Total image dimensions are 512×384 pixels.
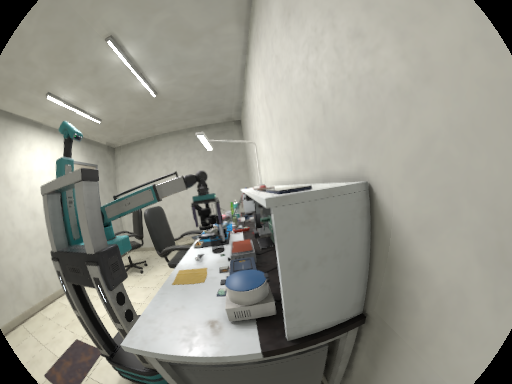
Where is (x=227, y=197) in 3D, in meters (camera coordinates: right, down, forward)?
(-0.590, 0.114, 3.586)

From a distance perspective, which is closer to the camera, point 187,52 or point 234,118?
point 187,52

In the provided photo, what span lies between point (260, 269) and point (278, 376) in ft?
1.593

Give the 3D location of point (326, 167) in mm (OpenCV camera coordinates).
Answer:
(215, -75, 502)

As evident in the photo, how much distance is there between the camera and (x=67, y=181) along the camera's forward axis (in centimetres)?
41.2

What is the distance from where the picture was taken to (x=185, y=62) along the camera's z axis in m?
1.446

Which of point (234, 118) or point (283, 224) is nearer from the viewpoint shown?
point (283, 224)

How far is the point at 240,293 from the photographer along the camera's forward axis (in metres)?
0.417

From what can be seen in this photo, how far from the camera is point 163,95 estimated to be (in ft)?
6.486

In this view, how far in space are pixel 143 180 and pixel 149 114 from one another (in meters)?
1.621

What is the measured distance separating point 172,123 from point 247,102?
1.810 metres

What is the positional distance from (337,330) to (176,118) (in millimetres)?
3501

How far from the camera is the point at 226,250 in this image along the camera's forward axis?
106.4 centimetres

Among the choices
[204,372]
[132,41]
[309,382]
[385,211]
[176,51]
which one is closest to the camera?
[385,211]

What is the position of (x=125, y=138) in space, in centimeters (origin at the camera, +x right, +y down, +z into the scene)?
(-287.4, -117.8, 297.8)

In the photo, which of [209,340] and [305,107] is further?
[305,107]

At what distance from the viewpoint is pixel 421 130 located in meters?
0.166

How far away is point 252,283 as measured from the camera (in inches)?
17.71

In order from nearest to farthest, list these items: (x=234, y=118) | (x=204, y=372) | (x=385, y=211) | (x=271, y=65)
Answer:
(x=385, y=211), (x=204, y=372), (x=271, y=65), (x=234, y=118)

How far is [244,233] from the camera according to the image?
1430 millimetres

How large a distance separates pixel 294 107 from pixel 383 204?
534mm

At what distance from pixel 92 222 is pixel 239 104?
290.9 cm

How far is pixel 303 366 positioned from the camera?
0.367 metres
